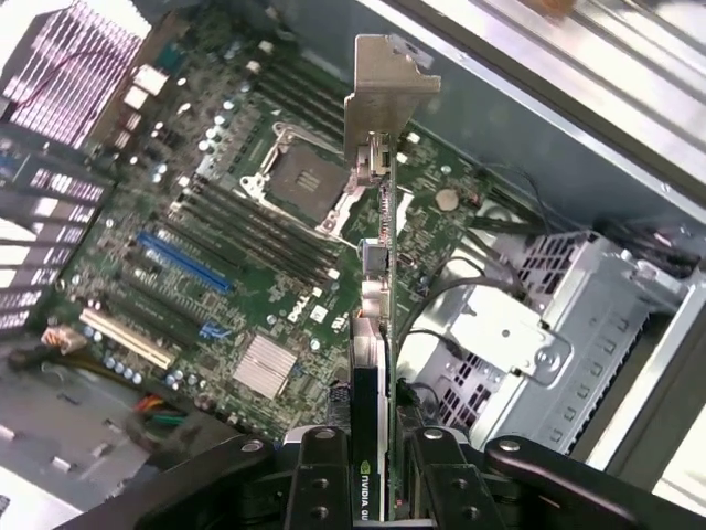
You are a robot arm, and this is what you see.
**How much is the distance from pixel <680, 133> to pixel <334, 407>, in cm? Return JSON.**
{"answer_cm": 46.0}

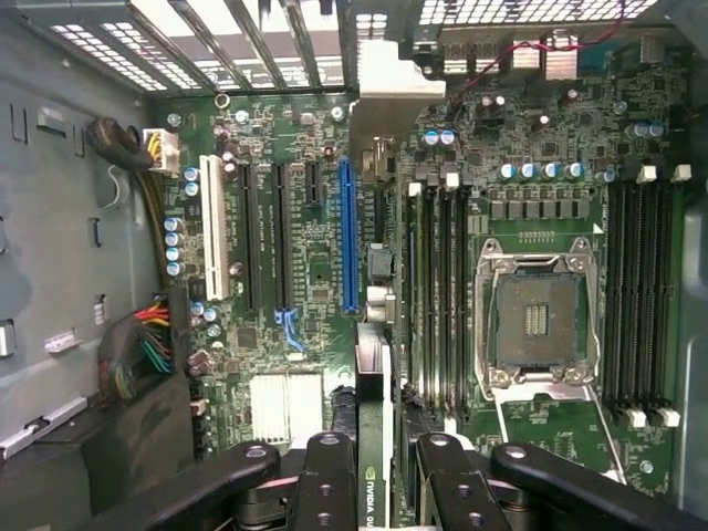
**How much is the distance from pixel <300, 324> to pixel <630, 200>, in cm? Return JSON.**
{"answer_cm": 21.5}

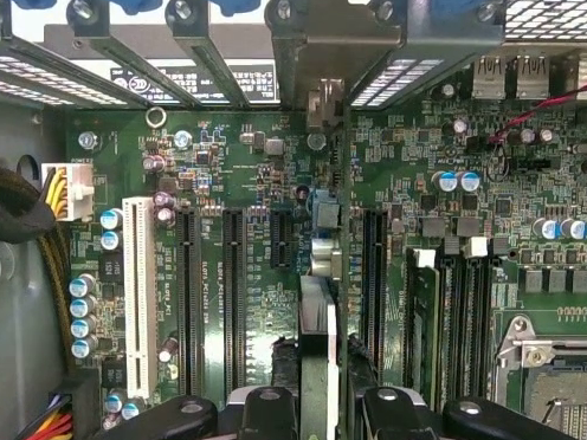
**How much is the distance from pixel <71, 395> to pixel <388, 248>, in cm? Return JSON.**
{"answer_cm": 14.7}

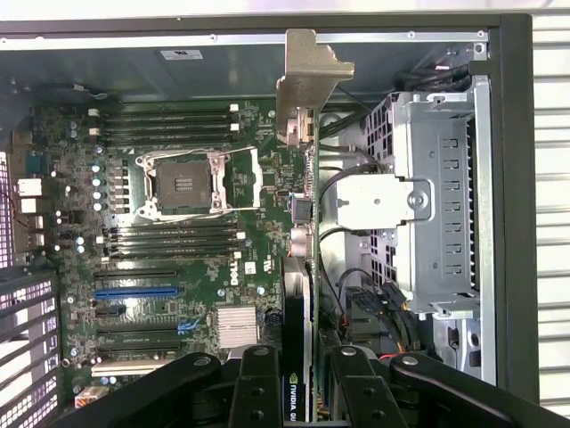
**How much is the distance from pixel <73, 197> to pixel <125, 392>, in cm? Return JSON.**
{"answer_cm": 36.0}

